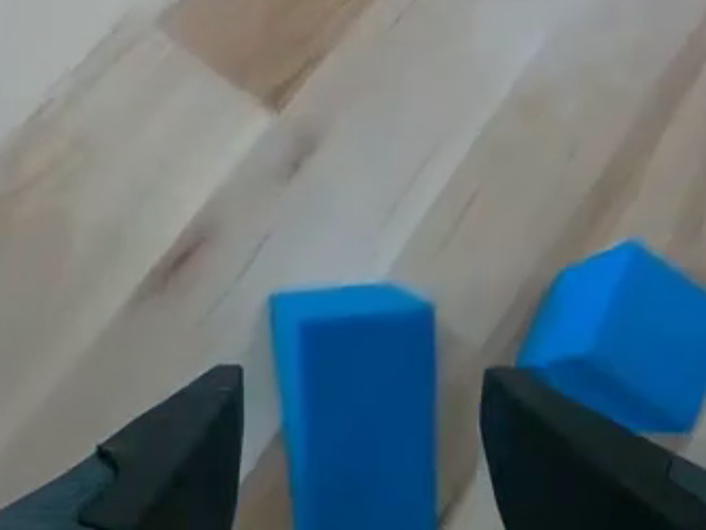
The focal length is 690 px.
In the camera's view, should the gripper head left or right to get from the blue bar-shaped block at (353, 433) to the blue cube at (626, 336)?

Right.

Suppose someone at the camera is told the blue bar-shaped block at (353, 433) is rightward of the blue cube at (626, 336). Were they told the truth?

No.

